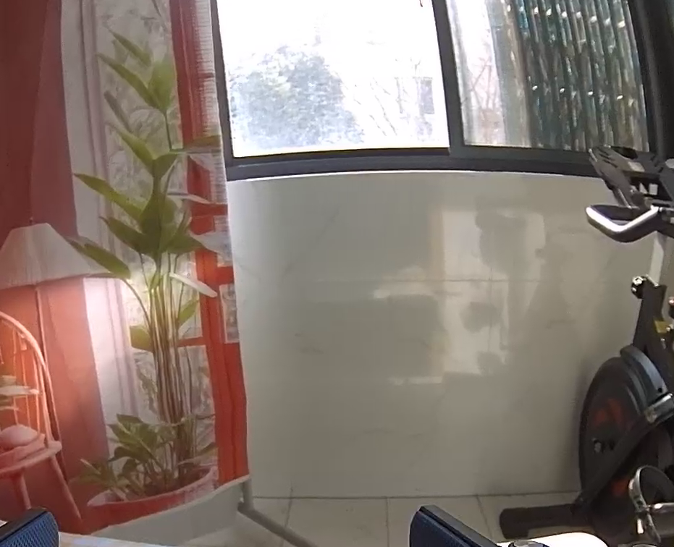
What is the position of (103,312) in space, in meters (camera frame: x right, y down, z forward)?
(-0.504, 0.074, 1.099)

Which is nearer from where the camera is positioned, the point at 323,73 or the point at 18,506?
the point at 18,506

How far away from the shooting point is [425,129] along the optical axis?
1617mm

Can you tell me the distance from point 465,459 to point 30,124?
149.6 cm

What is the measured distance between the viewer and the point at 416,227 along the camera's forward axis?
1508mm

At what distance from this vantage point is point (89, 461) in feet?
3.538

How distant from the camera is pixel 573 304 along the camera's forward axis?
4.955 feet

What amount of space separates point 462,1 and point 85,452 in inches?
66.99

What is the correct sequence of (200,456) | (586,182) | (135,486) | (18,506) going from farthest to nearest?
1. (586,182)
2. (200,456)
3. (135,486)
4. (18,506)

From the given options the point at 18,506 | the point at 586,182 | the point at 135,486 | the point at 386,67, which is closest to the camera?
the point at 18,506

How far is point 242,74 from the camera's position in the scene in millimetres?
1599

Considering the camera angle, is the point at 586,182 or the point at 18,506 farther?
the point at 586,182

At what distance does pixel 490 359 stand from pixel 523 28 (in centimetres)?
109.2

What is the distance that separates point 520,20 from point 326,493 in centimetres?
168.3

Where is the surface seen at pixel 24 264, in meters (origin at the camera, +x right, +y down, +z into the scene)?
(-0.623, -0.041, 0.968)

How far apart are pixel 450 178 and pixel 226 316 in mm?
726

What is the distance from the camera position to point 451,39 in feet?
5.125

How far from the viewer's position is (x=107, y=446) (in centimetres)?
110.8

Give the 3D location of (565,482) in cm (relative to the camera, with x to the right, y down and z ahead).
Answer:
(77.5, 62.9, 156.3)

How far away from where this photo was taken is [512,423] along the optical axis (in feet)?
5.140

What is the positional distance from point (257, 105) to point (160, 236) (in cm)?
63.5

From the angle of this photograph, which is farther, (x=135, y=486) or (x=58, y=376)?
(x=135, y=486)

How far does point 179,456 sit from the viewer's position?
4.033 feet
